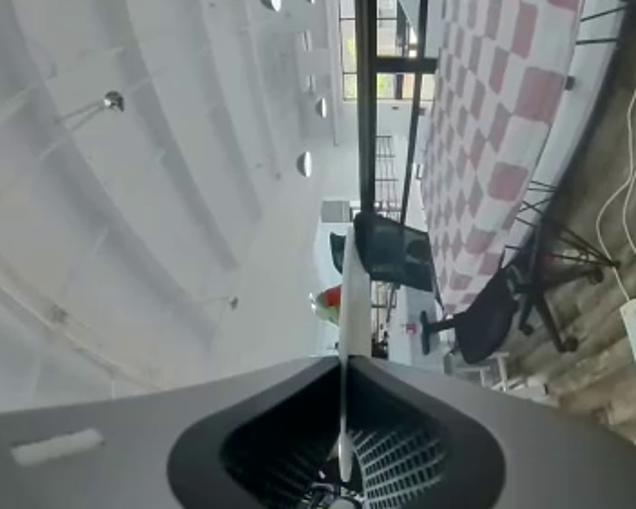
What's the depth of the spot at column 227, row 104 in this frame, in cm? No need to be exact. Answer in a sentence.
The camera is separated from the spot at column 227, row 104 by 433 centimeters.

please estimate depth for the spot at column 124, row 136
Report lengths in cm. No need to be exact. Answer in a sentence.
The range from the camera to the spot at column 124, row 136 is 269 centimeters.

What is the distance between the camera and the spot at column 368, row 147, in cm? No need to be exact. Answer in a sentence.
Relative to the camera, the spot at column 368, row 147 sits at a depth of 116 centimeters.

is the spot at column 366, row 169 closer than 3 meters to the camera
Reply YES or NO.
YES

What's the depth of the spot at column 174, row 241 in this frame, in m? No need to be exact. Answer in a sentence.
Relative to the camera, the spot at column 174, row 241 sits at a depth of 3.75 meters.

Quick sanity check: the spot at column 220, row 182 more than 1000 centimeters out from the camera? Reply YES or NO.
NO

